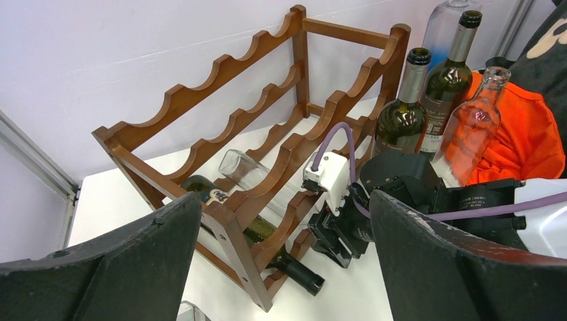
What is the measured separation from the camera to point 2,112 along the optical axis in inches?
20.91

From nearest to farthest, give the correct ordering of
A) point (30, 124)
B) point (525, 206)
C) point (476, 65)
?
point (525, 206) < point (30, 124) < point (476, 65)

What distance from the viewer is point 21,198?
0.55 m

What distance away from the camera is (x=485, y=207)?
272 millimetres

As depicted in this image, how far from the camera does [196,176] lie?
519 mm

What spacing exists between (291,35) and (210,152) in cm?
27.3

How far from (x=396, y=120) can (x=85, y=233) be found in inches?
24.08

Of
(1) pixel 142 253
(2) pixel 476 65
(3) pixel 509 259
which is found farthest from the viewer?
(2) pixel 476 65

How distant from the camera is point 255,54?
1.644 feet

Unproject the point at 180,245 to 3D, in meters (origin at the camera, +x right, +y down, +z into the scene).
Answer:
(-0.044, 0.035, 0.118)

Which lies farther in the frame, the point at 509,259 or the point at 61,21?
the point at 61,21

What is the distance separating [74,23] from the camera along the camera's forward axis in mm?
475

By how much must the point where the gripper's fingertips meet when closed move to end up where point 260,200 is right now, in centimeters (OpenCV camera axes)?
(-2.6, 2.1, 14.0)

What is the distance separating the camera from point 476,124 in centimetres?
42.5

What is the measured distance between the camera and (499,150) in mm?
549

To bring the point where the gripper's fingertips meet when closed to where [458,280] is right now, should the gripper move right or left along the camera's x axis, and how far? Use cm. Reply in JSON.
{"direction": "right", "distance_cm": 4.5}

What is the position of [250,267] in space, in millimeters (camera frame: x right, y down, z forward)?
(-43, 120, 326)

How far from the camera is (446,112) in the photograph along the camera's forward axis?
508 mm

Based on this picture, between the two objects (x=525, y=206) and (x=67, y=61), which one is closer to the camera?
(x=525, y=206)

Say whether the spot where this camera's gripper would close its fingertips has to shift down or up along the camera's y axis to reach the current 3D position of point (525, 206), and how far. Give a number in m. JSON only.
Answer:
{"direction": "down", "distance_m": 0.020}

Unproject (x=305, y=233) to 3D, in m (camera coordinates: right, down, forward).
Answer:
(0.030, 0.120, 0.485)

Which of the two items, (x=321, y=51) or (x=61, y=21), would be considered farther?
(x=321, y=51)

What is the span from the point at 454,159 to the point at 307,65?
1.149 ft

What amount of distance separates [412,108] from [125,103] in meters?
0.55

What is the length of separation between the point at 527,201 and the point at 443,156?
28.8 cm

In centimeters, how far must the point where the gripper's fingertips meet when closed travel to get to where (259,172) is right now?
41.2

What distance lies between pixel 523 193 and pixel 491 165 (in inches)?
13.58
